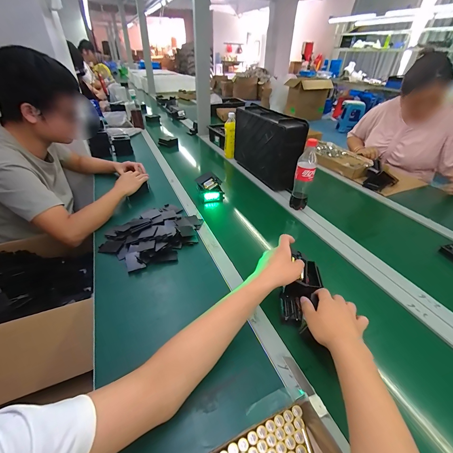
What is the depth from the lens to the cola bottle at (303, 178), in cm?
81.1
